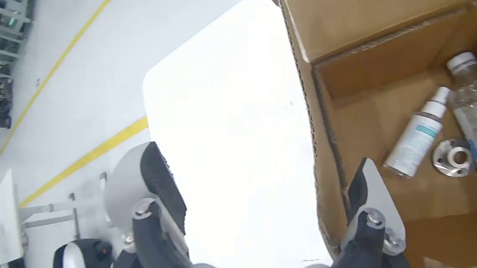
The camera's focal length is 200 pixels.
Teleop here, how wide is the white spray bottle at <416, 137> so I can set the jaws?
Roughly 1.6 inches
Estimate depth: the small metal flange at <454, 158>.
Roughly 10.9 inches
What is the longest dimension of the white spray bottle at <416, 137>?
Roughly 5.4 inches
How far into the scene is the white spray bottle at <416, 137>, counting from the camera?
Roughly 10.8 inches
